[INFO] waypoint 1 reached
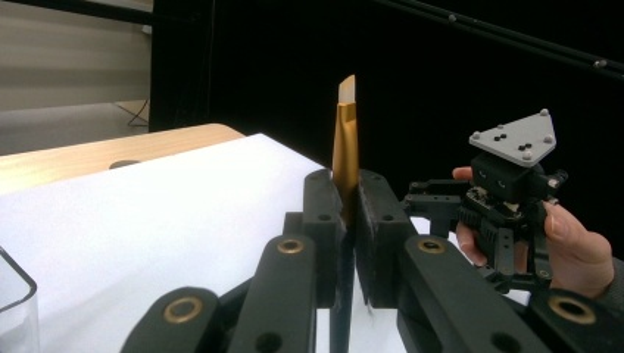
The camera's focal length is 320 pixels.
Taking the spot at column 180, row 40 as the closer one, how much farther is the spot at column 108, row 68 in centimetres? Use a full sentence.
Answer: Taking the spot at column 180, row 40 as the reference, the spot at column 108, row 68 is farther away by 23.3 centimeters.
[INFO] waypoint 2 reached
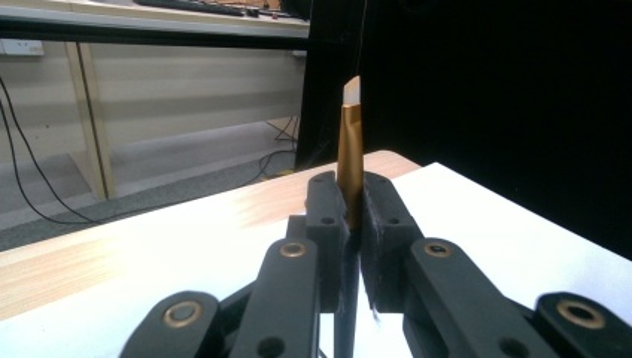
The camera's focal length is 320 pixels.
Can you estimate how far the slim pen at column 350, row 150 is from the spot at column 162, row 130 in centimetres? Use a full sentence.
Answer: The spot at column 162, row 130 and the slim pen at column 350, row 150 sit about 147.6 centimeters from each other.
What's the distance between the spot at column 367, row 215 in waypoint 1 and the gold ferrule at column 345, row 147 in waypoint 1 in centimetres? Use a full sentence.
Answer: The 3D distance between the spot at column 367, row 215 in waypoint 1 and the gold ferrule at column 345, row 147 in waypoint 1 comes to 2.2 centimeters.
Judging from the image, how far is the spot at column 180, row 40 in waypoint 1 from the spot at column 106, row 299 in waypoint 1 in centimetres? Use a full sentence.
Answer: The distance of the spot at column 180, row 40 in waypoint 1 from the spot at column 106, row 299 in waypoint 1 is about 124.6 centimeters.
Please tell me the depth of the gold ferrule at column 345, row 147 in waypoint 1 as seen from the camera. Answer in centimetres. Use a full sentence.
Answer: The distance between the lens and the gold ferrule at column 345, row 147 in waypoint 1 is 9.2 centimeters.
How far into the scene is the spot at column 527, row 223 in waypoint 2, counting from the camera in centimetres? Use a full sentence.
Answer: Relative to the camera, the spot at column 527, row 223 in waypoint 2 sits at a depth of 43.7 centimeters.
